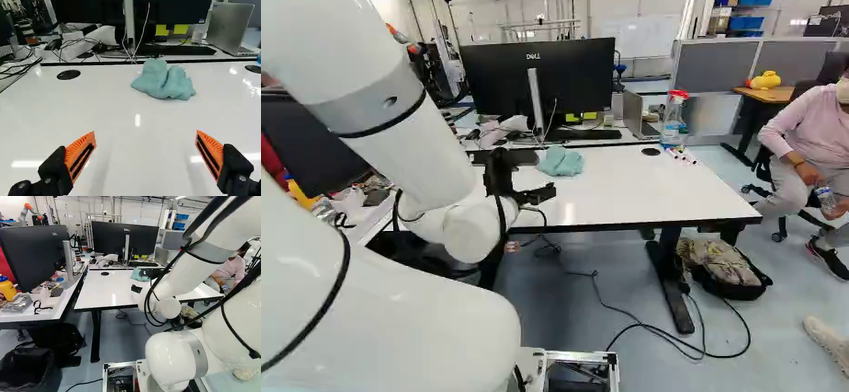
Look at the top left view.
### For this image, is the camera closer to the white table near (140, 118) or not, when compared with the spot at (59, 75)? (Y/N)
Y

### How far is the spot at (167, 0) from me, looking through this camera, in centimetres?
~51.3 cm

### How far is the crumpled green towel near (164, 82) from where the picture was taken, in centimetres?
~42.3 cm

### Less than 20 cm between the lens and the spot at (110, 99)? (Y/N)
N

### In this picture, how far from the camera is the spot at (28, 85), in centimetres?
~49.0 cm

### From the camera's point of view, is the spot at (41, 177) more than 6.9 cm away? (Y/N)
Y

